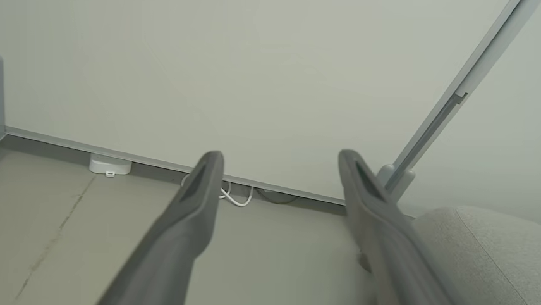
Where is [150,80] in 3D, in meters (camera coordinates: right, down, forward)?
(-0.252, -0.153, 0.659)

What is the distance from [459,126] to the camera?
0.809 meters

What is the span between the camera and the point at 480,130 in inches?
32.26

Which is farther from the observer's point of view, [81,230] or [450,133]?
[450,133]

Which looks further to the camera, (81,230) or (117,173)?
(117,173)

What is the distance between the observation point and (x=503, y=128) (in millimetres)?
817

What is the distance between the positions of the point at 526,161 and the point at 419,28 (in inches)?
24.39

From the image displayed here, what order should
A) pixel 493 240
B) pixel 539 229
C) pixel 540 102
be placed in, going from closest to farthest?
pixel 493 240, pixel 539 229, pixel 540 102

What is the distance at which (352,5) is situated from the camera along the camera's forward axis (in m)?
0.603

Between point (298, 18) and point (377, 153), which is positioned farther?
point (377, 153)

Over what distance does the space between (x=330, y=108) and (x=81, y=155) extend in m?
0.643

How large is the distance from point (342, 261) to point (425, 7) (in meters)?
0.659

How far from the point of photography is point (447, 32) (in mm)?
653

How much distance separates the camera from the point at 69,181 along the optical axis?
0.732 meters

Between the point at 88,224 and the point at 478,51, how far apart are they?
37.82 inches

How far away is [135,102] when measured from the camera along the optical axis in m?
0.685

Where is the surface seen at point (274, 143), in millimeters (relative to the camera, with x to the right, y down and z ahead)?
(12, -24, 783)

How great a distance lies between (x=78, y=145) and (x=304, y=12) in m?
0.591

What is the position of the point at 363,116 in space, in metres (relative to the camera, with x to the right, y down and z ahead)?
(0.237, -0.092, 0.761)

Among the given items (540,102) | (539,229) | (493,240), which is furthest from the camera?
(540,102)

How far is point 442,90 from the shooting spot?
2.429 ft

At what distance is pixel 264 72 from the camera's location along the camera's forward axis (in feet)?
2.200

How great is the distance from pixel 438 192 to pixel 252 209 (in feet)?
1.951
